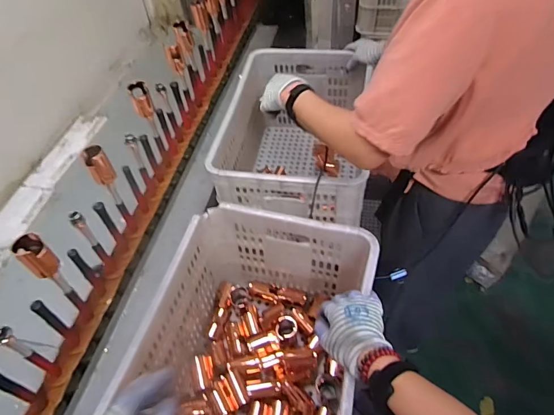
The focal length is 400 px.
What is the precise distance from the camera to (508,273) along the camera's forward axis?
5.320ft

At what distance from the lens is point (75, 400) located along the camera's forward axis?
2.269 ft

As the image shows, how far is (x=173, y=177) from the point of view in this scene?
102.4 cm

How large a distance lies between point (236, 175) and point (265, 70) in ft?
1.727

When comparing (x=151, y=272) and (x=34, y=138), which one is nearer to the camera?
(x=151, y=272)

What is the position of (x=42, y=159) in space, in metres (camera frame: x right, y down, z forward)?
(-0.661, -0.137, 1.131)

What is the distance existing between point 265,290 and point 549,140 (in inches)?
26.33

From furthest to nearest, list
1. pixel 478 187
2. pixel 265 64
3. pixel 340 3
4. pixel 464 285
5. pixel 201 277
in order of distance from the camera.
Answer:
pixel 464 285, pixel 340 3, pixel 265 64, pixel 201 277, pixel 478 187

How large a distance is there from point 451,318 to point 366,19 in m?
1.181

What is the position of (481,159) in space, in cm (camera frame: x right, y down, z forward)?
(36.3, -8.5, 71.2)

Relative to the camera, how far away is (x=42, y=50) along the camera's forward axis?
44.21 inches

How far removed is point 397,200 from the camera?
93.7 cm

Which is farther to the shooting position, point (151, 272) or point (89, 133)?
point (89, 133)

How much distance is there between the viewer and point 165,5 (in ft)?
5.263

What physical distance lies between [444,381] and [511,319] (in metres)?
0.377

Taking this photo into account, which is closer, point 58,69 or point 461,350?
point 58,69

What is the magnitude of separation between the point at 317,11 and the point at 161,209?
105.3 centimetres

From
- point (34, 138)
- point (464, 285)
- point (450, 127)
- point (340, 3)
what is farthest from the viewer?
point (464, 285)

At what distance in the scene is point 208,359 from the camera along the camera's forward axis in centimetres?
85.7

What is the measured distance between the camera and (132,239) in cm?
87.6

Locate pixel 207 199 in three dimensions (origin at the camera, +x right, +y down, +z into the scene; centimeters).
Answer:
(-17.2, -2.0, 99.2)

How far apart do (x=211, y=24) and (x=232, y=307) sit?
0.878m

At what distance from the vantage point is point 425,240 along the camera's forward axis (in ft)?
2.956
